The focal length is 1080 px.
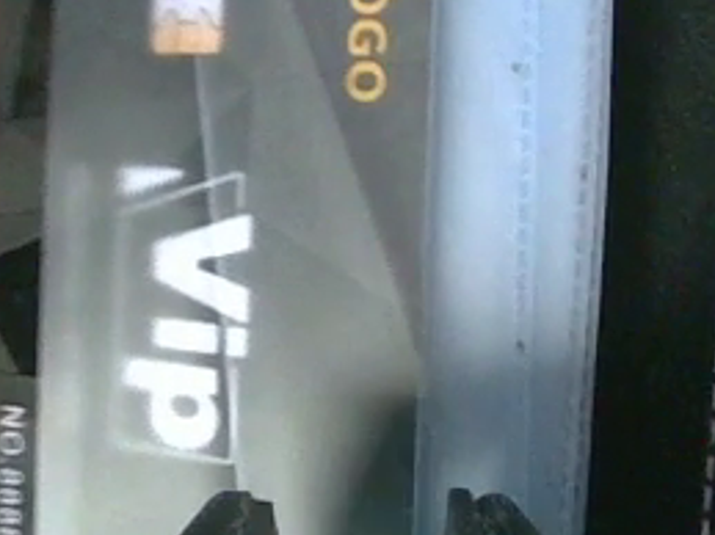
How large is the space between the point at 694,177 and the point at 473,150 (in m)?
0.020

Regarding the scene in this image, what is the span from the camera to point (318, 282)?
0.106 m

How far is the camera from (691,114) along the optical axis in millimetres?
94

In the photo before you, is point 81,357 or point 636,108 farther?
point 81,357

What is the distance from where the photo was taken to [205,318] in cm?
11.2

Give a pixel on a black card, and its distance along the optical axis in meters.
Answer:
(238, 285), 0.110 meters

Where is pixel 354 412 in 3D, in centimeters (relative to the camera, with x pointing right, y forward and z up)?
(0.0, 10.6, -1.4)

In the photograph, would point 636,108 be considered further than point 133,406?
No

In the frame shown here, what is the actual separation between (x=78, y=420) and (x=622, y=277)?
0.061 meters

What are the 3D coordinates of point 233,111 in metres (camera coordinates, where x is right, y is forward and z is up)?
(-0.013, 0.109, 0.016)

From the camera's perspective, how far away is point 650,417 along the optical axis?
0.097m

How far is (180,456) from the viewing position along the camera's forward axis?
4.52 inches

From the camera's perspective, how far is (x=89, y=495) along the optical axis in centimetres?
12.0

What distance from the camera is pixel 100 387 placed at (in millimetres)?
118

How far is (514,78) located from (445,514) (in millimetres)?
41

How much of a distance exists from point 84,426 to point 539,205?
57 millimetres

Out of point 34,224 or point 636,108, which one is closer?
point 636,108

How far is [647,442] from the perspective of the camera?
0.320ft
